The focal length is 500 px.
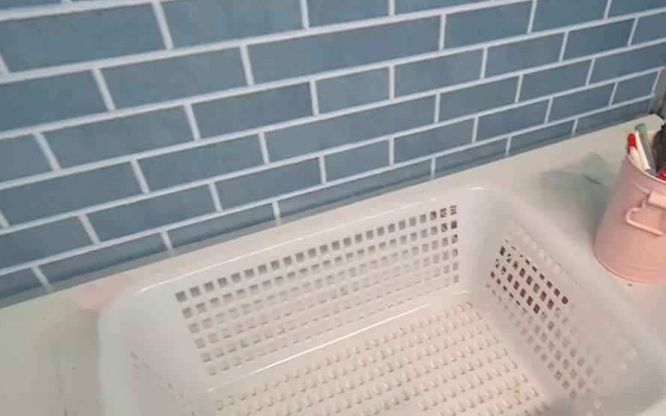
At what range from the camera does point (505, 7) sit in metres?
0.61

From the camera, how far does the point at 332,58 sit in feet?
1.87

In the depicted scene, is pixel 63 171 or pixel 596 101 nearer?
pixel 63 171

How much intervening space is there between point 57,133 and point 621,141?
0.68 meters

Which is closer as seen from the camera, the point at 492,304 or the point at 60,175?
the point at 492,304

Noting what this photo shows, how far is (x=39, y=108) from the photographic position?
51.1cm

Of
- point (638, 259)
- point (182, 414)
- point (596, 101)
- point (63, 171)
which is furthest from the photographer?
point (596, 101)

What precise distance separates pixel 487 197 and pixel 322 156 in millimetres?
226

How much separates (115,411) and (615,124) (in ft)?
2.58

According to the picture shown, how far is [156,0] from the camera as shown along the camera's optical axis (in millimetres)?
497

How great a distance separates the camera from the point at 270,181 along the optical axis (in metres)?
0.62

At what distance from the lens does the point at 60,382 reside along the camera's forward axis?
46.8 centimetres

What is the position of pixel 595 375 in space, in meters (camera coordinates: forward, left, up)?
(0.335, -0.198, -0.116)

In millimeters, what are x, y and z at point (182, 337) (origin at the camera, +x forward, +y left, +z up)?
(419, 116, -99)

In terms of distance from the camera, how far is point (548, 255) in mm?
383

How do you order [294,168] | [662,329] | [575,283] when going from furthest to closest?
[294,168] > [662,329] > [575,283]

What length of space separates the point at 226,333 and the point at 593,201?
0.46 meters

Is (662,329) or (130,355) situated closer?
(130,355)

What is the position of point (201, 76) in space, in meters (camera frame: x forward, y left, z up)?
(0.538, 0.114, 0.107)

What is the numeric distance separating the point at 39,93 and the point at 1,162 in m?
0.07

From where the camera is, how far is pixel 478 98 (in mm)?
659

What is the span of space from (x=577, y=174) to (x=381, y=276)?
13.56 inches

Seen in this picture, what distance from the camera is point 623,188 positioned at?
1.563 feet
